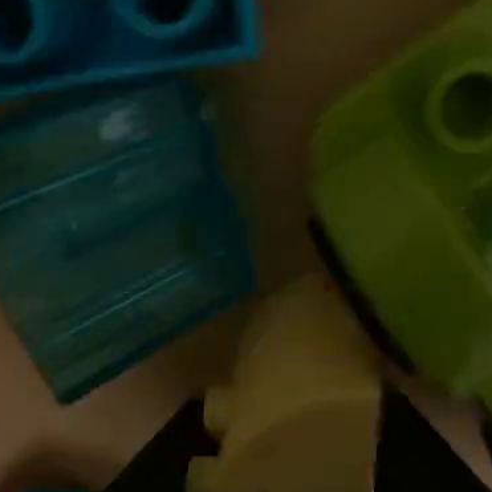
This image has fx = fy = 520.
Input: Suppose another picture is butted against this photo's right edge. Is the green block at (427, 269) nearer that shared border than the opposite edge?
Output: Yes.
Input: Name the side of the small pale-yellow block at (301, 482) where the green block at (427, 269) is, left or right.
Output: Right.
